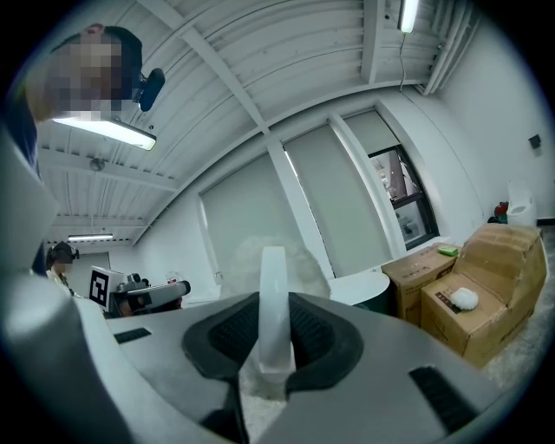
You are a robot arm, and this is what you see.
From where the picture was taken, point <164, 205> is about 2.159 meters away.
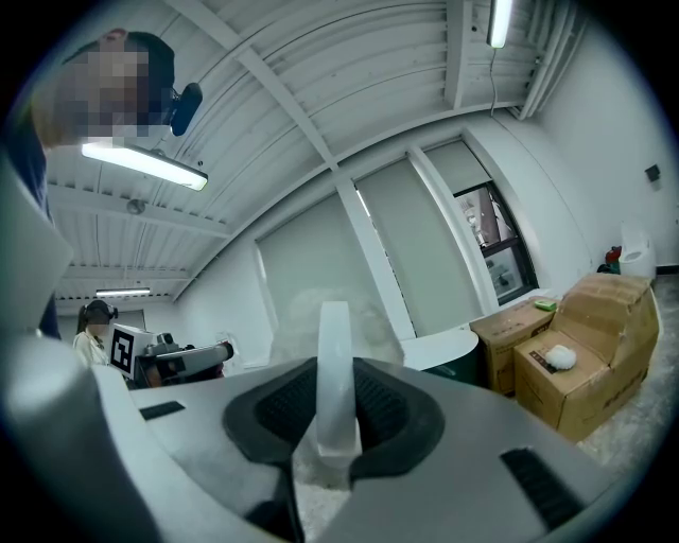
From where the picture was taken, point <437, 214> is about 1.523 meters away.
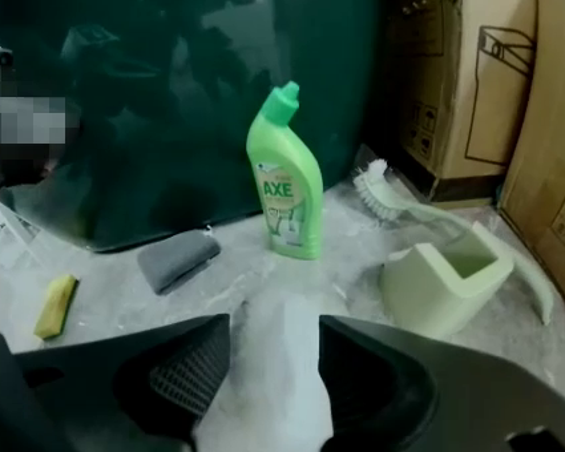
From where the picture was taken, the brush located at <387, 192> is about 0.330 meters away.
